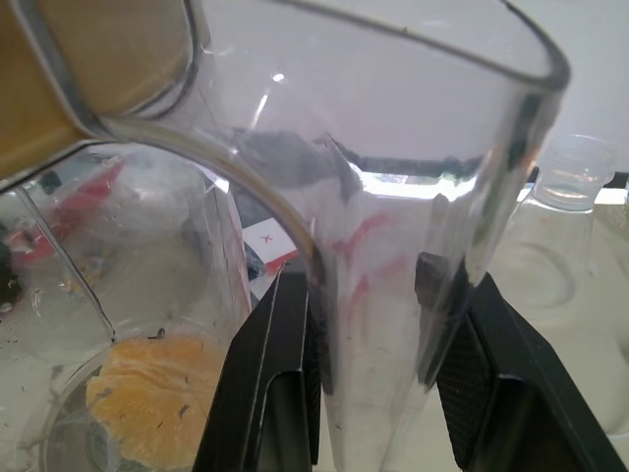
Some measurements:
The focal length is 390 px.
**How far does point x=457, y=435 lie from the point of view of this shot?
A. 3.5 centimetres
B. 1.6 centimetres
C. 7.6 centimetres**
C. 7.6 centimetres

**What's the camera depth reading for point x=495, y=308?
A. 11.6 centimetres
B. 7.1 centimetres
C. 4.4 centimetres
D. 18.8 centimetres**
B. 7.1 centimetres

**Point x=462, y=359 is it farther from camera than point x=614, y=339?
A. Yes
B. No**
B. No

